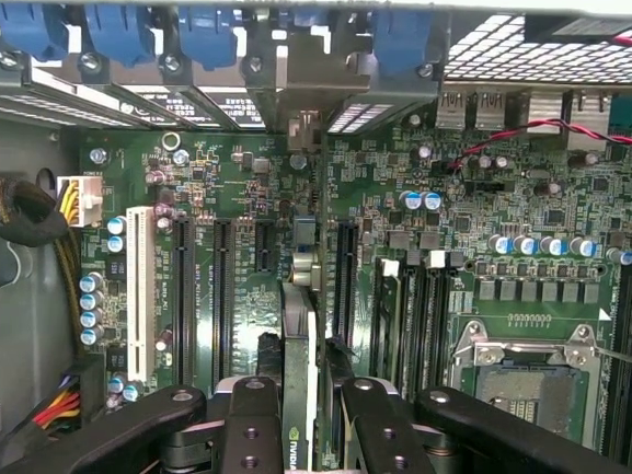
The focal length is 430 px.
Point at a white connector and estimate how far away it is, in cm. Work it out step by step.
Pixel: (90, 199)
Edges: (79, 176), (79, 227)
Size in the image = 227 - 176 = 51 px
True size ~ 2.3 cm
Depth = focal length * true size / size in the image = 430 * 2.3 / 51 = 19.4 cm
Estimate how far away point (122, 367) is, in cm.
22.2
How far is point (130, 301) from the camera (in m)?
0.21
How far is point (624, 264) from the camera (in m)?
0.21
